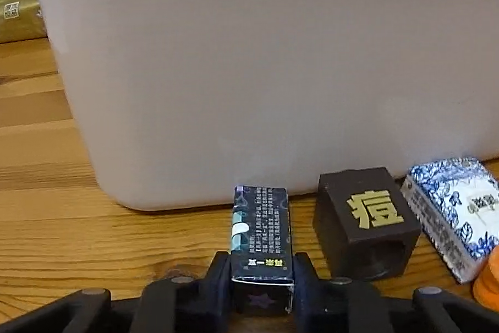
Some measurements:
Compute the depth of the beige basket in camera coordinates. Use millimeters. No need to be exact.
139
I want the one farther from the camera, the gold foil bag or the dark slim box located at column 367, row 228.
gold foil bag
Hey, how wide's the small dark carton located at column 260, row 218, in millimeters? No need to be exact.
21
